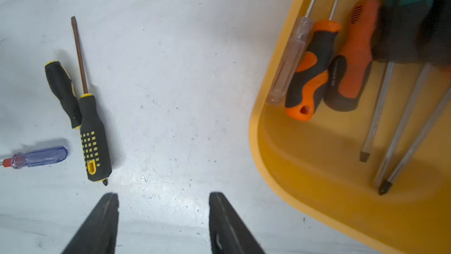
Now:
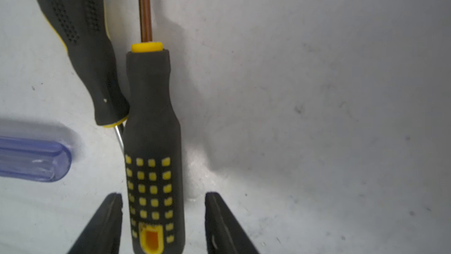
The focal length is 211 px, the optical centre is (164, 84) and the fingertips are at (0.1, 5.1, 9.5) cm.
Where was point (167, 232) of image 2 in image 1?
[96, 161]
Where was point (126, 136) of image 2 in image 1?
[81, 128]
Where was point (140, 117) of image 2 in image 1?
[84, 119]
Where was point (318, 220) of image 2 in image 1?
[164, 153]
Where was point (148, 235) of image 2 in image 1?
[90, 164]
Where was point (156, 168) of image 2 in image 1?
[89, 136]
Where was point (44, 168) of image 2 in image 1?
[55, 155]
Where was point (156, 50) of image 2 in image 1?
[89, 95]
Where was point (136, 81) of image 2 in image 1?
[82, 106]
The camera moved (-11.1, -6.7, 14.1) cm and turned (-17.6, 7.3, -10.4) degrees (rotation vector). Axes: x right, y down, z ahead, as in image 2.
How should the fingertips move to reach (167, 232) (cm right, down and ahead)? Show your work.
Same point in image 1: (96, 161)
Lens distortion: small
Corrected for the turn = (96, 161) rotated by (17.6, -7.3, 10.4) degrees = (62, 80)
Shift in y = 80 - 232 = -152 px
Pixels from centre = 80 - 84 = -4 px
Depth = (focal length * move down - pixels from centre * move ahead) / shift = (211 * (-6.7) - (-4) * 14.1) / (-152) = (-1413.7 - (-56.4)) / (-152) = -1357.3 / (-152) = 8.9 cm
Right of the camera ≈ 0.2 cm
Down from the camera ≈ 5.8 cm
Offset = (right, down, depth) - fingertips = (0.2, 5.8, 8.9) - (0.1, 5.1, 9.5) = (0.1, 0.7, -0.6) cm
Would closing now pinch that exact spot? yes
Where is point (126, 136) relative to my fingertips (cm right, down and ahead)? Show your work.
Same point in image 1: (81, 128)
Lens distortion: small
Corrected for the turn = (81, 128) rotated by (17.6, -7.3, 10.4) degrees = (48, 44)
Shift in y = 44 - 136 = -92 px
Pixels from centre = 44 - 84 = -40 px
Depth = (focal length * move down - pixels from centre * move ahead) / shift = (211 * (-6.7) - (-40) * 14.1) / (-92) = (-1413.7 - (-564)) / (-92) = -849.7 / (-92) = 9.2 cm
Right of the camera ≈ -1.6 cm
Down from the camera ≈ 2.1 cm
Offset = (right, down, depth) - fingertips = (-1.6, 2.1, 9.2) - (0.1, 5.1, 9.5) = (-1.7, -3.0, -0.3) cm
Would closing now pinch that exact spot? no
